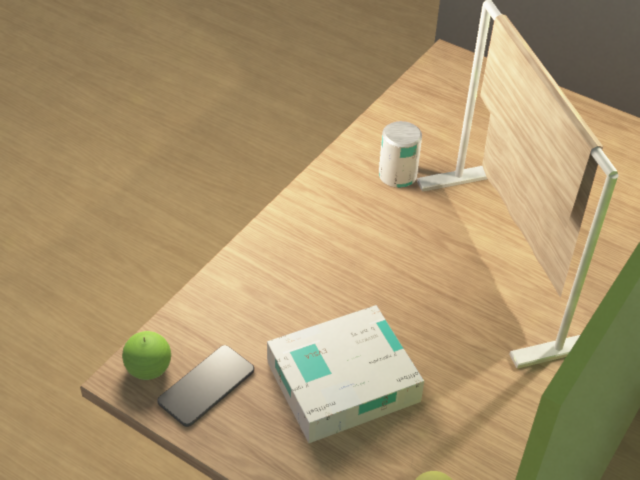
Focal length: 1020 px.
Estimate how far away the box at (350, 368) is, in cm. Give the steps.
Real size ≈ 20.0 cm
Edges: (284, 393), (403, 349)
Size in pixels = √((403 - 284)² + (393 - 349)²) = 127 px
Distance = focal length × real size / size in pixels = 1020 × 20.0 / 127 = 160.6 cm
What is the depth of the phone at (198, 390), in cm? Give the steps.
Real size ≈ 15.1 cm
Edges: (171, 414), (240, 355)
Size in pixels = √((240 - 171)² + (414 - 355)²) = 91 px
Distance = focal length × real size / size in pixels = 1020 × 15.1 / 91 = 169.3 cm
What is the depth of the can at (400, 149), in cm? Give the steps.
Real size ≈ 12.5 cm
Edges: (396, 187), (403, 121)
Size in pixels = √((403 - 396)² + (187 - 121)²) = 66 px
Distance = focal length × real size / size in pixels = 1020 × 12.5 / 66 = 193.2 cm
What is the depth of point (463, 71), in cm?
221.9
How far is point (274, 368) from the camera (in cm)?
162.6
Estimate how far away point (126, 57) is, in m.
3.273
